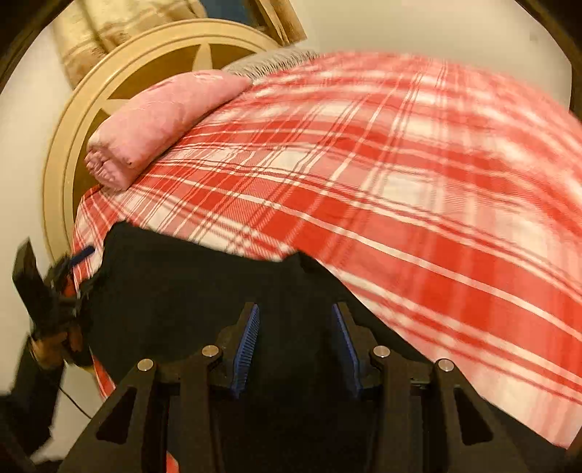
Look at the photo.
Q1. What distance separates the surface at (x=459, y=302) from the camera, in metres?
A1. The z-distance from the camera to the surface at (x=459, y=302) is 0.136 metres.

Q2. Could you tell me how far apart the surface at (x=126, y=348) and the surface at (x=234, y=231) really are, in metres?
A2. The surface at (x=234, y=231) lies at a distance from the surface at (x=126, y=348) of about 0.183 metres.

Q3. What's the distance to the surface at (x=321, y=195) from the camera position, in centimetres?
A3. The estimated depth of the surface at (x=321, y=195) from the camera is 24.1 centimetres.

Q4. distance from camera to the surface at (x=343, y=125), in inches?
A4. The surface at (x=343, y=125) is at a depth of 12.5 inches.

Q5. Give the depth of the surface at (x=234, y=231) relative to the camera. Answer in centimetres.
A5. The surface at (x=234, y=231) has a depth from the camera of 24.6 centimetres.

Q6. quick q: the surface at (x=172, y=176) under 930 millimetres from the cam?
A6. Yes

